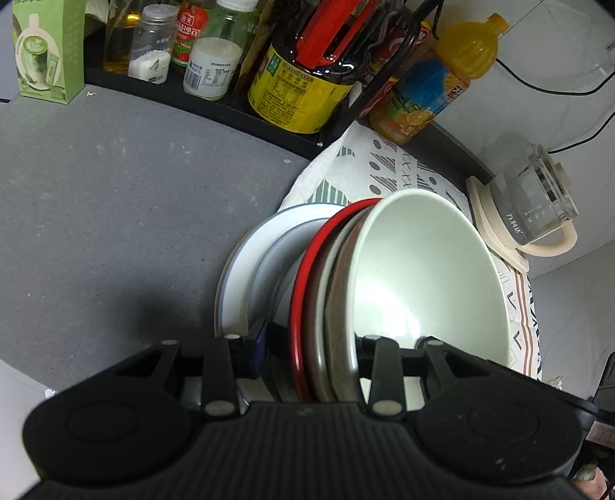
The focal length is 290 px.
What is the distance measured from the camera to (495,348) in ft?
0.527

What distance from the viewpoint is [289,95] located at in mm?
251

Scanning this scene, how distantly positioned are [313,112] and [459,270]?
20.9 cm

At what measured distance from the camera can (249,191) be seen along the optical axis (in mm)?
274

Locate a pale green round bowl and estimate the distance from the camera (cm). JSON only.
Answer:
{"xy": [423, 269], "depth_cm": 19.8}

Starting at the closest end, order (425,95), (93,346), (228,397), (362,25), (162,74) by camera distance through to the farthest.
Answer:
1. (228,397)
2. (93,346)
3. (362,25)
4. (162,74)
5. (425,95)

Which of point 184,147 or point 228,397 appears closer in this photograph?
point 228,397

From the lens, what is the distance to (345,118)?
0.271m

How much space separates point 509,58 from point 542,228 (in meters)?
0.315

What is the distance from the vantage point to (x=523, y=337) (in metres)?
0.436

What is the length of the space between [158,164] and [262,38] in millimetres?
176

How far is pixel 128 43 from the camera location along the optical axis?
8.04 inches

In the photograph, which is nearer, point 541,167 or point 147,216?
point 147,216

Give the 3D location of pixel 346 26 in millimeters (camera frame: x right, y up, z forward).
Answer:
(39, 214, 198)

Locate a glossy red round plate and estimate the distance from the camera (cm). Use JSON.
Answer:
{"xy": [303, 277], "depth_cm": 12.6}

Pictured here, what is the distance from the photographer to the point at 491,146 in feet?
1.577

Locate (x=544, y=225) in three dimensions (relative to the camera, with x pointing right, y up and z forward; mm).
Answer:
(443, 59, 386)

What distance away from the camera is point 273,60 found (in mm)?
232

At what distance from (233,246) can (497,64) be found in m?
0.512

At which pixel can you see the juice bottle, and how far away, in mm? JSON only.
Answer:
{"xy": [441, 77], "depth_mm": 304}

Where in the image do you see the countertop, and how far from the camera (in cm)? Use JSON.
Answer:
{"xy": [115, 212], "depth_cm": 20.7}
